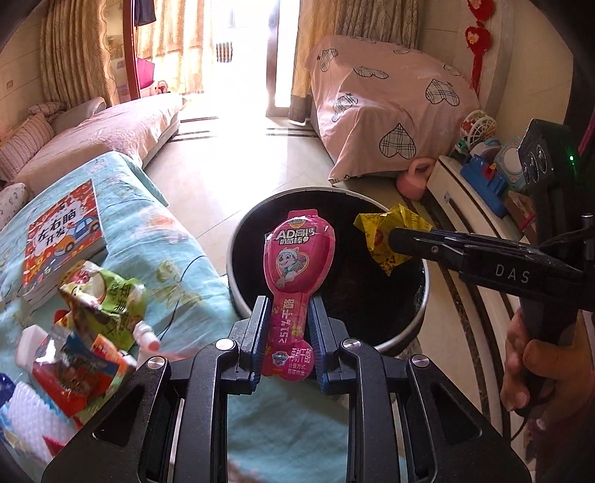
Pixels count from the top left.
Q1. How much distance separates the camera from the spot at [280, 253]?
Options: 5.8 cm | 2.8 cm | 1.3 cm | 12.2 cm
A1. 12.2 cm

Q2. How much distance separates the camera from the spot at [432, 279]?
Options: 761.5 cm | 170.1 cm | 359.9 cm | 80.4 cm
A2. 80.4 cm

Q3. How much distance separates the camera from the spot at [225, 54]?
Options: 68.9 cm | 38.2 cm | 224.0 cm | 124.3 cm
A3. 224.0 cm

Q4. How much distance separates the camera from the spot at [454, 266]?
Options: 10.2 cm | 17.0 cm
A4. 10.2 cm

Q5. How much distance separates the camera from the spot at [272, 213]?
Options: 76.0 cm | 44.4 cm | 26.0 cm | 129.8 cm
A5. 26.0 cm

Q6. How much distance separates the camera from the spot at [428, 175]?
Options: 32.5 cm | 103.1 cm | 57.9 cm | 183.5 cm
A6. 103.1 cm

